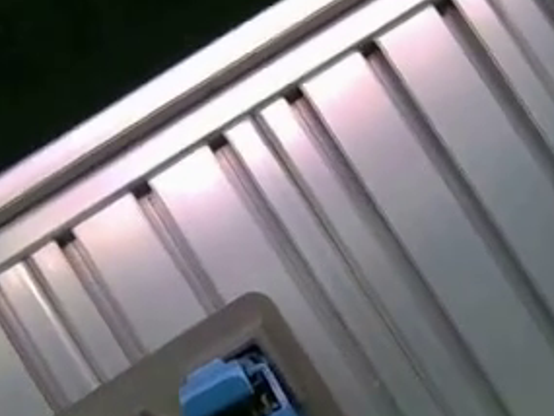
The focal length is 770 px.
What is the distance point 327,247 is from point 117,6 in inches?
37.43

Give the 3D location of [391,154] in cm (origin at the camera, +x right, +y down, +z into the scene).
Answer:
(5.1, -2.3, 34.4)

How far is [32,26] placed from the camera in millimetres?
1190

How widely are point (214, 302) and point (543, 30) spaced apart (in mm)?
191

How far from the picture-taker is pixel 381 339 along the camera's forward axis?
0.333 meters

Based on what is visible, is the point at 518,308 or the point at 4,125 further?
the point at 4,125

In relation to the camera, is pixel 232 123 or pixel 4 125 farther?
pixel 4 125

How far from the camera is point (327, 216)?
340 mm

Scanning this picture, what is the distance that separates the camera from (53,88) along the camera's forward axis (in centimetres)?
117.1

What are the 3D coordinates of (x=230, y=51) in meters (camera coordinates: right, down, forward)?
(-0.021, -0.068, 0.347)

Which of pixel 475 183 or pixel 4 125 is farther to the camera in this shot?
pixel 4 125

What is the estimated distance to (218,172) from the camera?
0.342 m

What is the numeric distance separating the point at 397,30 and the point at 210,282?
14.0cm

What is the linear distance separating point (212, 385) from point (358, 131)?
0.196m

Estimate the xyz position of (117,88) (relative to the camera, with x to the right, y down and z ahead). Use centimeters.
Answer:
(-23.8, -17.7, 116.9)

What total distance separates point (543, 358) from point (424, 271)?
0.064 metres

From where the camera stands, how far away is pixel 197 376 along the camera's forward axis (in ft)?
0.595

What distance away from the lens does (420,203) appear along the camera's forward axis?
0.341 m

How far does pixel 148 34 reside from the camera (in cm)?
118.4

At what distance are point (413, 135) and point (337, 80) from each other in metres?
0.041

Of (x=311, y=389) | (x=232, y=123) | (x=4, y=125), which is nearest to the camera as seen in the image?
(x=311, y=389)

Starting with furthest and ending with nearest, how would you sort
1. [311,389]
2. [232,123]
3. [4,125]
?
[4,125]
[232,123]
[311,389]

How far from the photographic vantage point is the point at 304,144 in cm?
34.4
